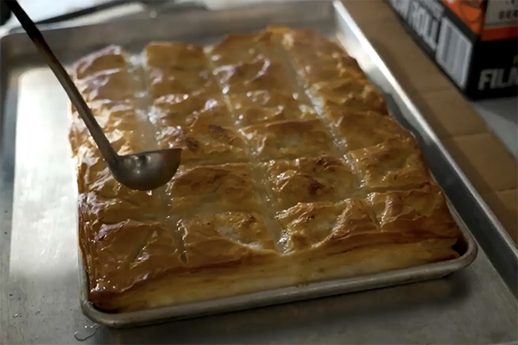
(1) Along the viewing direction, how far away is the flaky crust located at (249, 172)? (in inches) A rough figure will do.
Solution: around 25 inches
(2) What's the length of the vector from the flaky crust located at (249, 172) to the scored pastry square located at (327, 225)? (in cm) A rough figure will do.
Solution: around 7 centimeters
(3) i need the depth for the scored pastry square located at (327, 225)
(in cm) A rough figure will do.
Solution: around 60 centimeters
